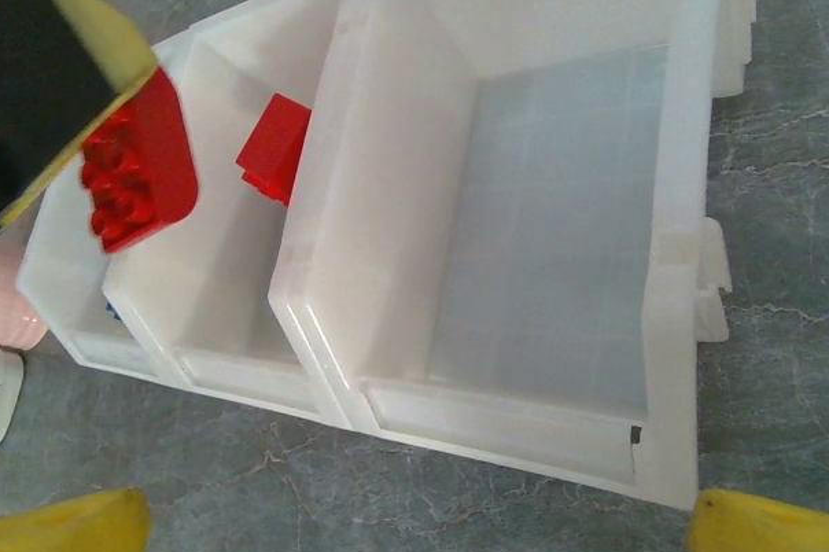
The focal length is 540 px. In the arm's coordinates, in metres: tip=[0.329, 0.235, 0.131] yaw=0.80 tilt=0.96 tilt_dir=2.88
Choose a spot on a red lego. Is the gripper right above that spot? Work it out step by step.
Red lego: at (268, 159)
Spot straight below the gripper: (608, 510)
Gap right in the image ~ -0.113 m
Gap up in the image ~ 0.145 m
Image right, in the arm's axes = (cos(yaw), sin(yaw)) = (cos(0.80), sin(0.80)) = (0.697, 0.717)
Image up, in the arm's axes = (-sin(yaw), cos(yaw)) = (-0.717, 0.697)
Move = gap right * image right + gap up * image up = -0.113 * (0.697, 0.717) + 0.145 * (-0.717, 0.697) = (-0.183, 0.020) m
Goal = tip + move = (0.329, 0.235) + (-0.183, 0.020) = (0.146, 0.255) m
Distance to move = sqrt((-0.183)**2 + 0.020**2) = 0.184 m
Lined up (within 0.02 m)? 0.184 >= 0.02, so no
